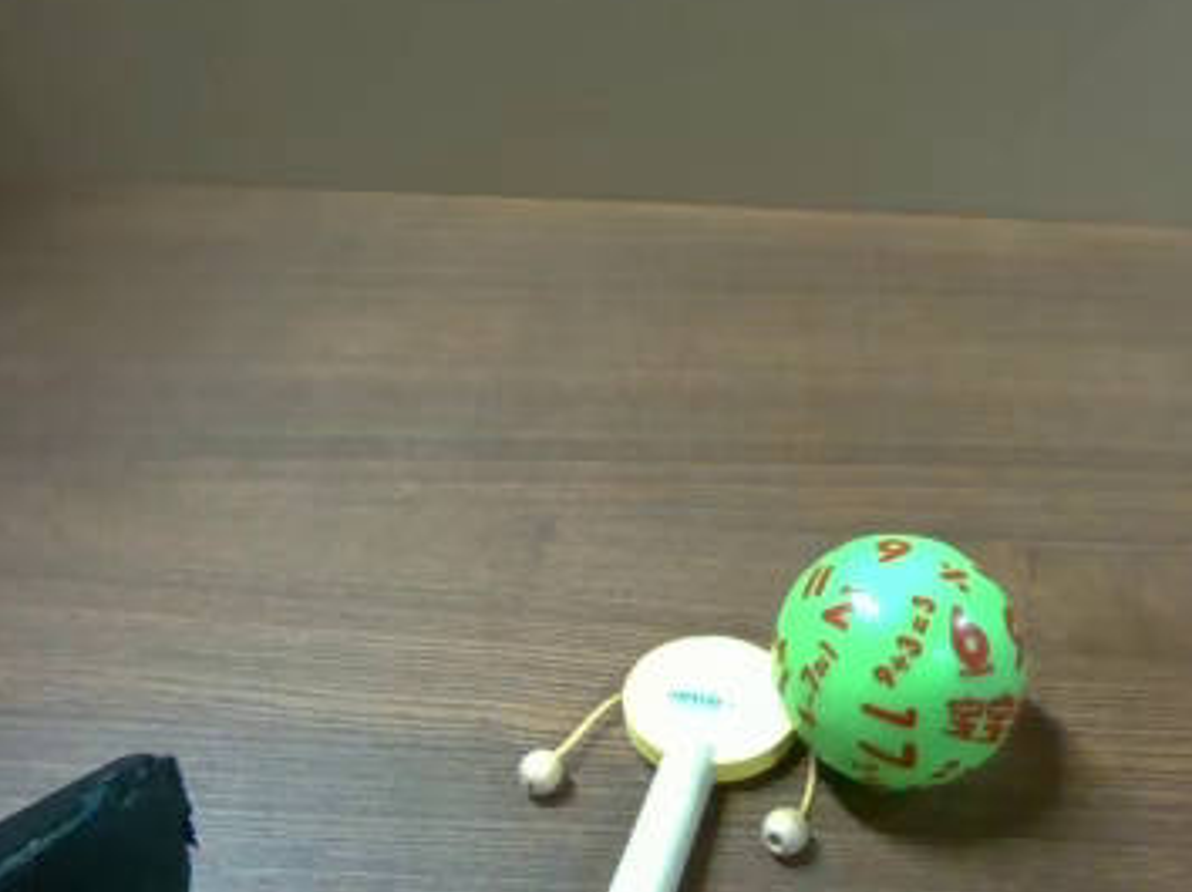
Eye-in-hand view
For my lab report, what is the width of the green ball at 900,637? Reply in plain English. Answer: The true width of the green ball at 900,637 is 6.2 cm.
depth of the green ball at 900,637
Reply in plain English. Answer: The range from the camera to the green ball at 900,637 is 26.3 cm.
